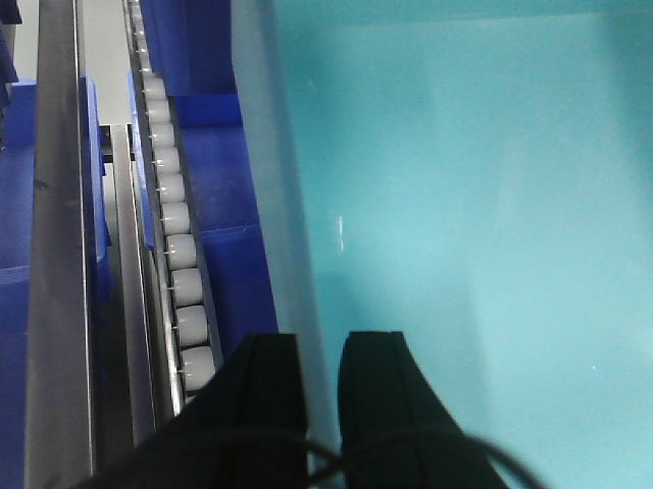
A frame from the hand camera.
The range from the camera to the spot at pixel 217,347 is 397 millimetres.
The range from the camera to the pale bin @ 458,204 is 211 millimetres.
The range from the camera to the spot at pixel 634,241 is 215 millimetres.
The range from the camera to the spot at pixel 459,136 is 211 millimetres.
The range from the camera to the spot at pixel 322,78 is 218 millimetres.
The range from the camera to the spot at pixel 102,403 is 327 millimetres.
